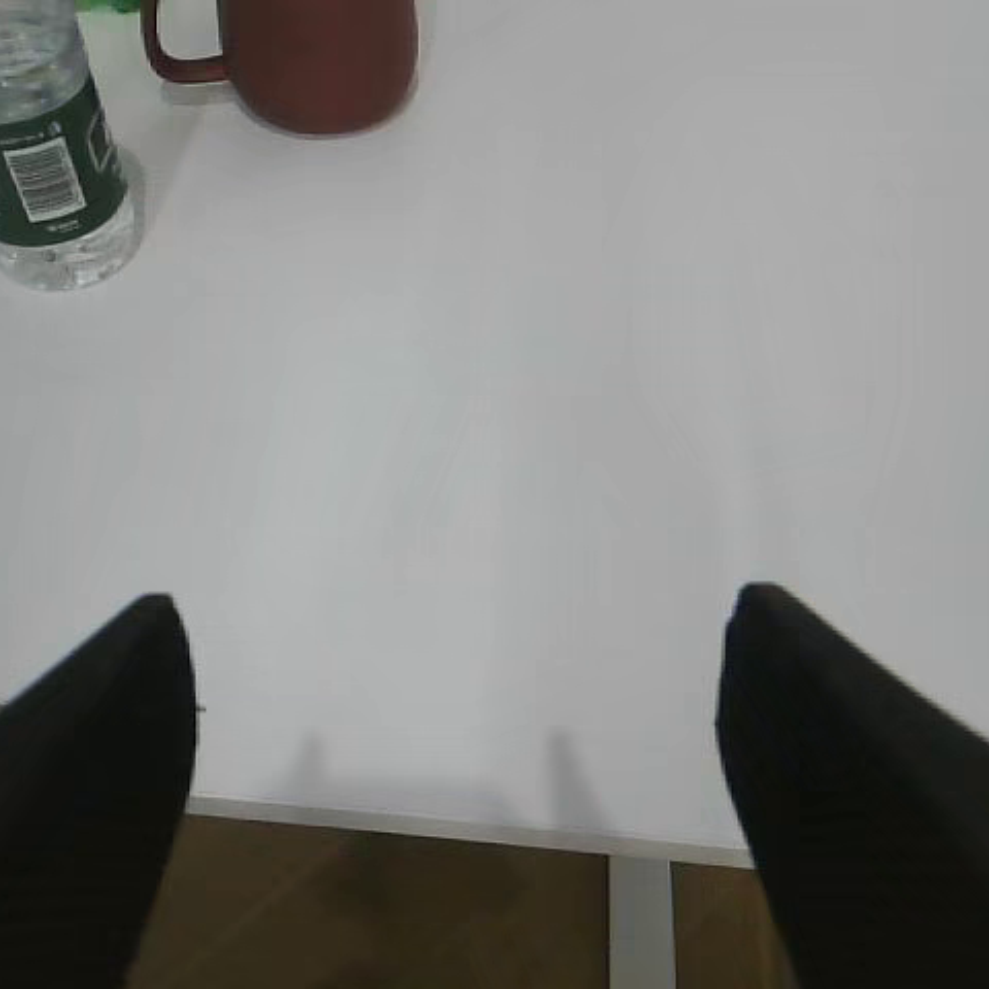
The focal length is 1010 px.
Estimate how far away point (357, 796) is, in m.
0.24
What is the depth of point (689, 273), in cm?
35.5
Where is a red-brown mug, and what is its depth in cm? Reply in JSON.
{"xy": [320, 66], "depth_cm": 37.4}
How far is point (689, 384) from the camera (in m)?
0.32
